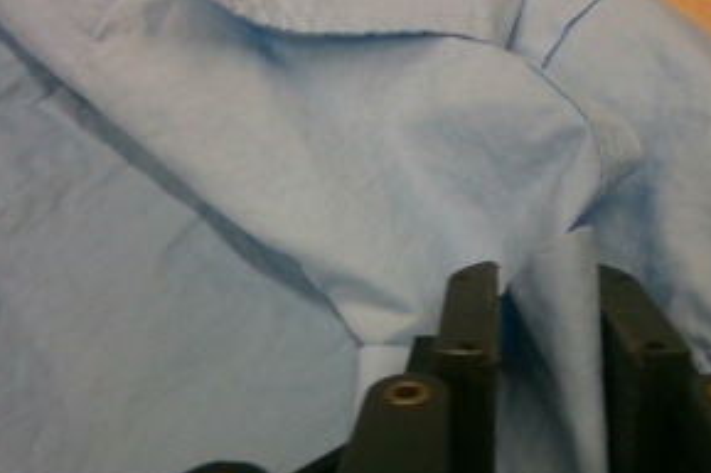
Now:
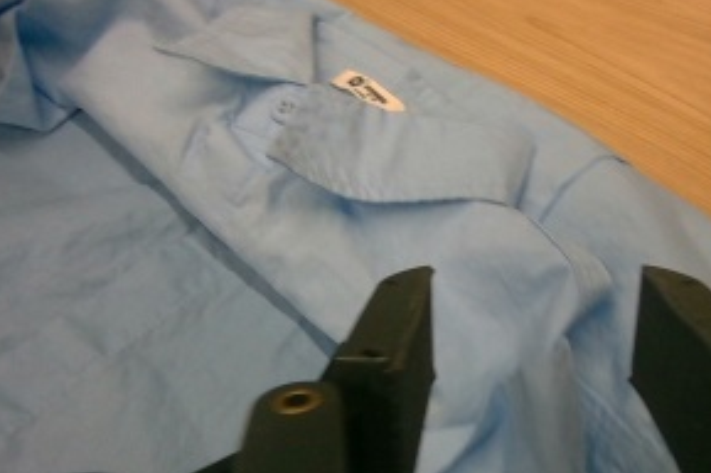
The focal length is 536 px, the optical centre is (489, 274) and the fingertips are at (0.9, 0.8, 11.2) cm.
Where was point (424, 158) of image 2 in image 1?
out of view
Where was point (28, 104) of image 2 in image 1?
out of view
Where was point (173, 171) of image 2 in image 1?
out of view
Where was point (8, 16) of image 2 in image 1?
out of view
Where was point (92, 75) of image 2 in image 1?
out of view
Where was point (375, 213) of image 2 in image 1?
[306, 55]
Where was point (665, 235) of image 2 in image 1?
out of view
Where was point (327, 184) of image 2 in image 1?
[229, 4]
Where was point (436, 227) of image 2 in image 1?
[395, 76]
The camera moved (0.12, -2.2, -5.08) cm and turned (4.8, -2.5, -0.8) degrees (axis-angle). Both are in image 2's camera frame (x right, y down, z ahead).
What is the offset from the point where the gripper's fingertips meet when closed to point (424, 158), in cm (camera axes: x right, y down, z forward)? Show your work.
Same point in image 1: out of view, so can't triangulate
Depth by eye ~ 19.4 cm
Right of the camera = (x - centre x) * depth / focal length = (424 - 489) * 19.4 / 536 = -2.4 cm
Down from the camera = (y - centre y) * depth / focal length = (158 - 274) * 19.4 / 536 = -4.2 cm
From the fingertips = (right, down, depth) - fingertips = (-2.4, -4.2, 19.4) - (0.9, 0.8, 11.2) = (-3.3, -5.0, 8.2) cm
Would the fingertips close on that exact spot? no
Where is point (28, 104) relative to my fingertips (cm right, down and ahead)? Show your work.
Same point in image 1: out of view, so can't triangulate
Depth by eye ~ 22.9 cm
Right of the camera ~ -19.9 cm
Down from the camera ~ -7.3 cm
From the fingertips = (right, down, depth) - fingertips = (-19.9, -7.3, 22.9) - (0.9, 0.8, 11.2) = (-20.8, -8.1, 11.7) cm
Would the fingertips close on that exact spot? no
